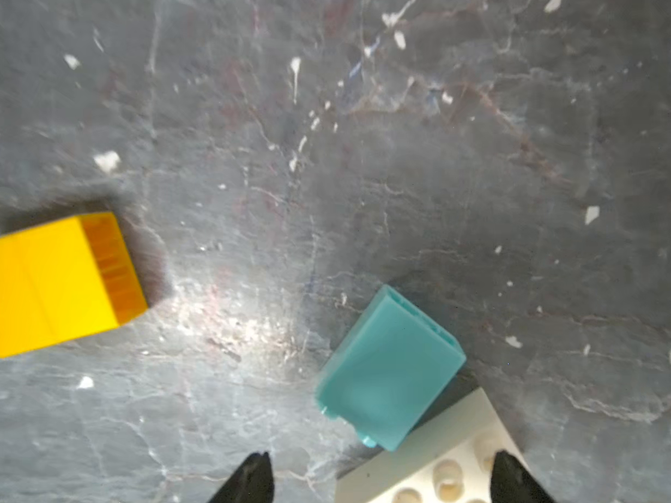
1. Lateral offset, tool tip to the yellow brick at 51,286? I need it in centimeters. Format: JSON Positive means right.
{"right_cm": -9.7}
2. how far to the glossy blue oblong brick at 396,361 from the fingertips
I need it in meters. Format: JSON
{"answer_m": 0.028}
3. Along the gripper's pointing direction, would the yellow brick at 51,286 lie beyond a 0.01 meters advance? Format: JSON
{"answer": true}
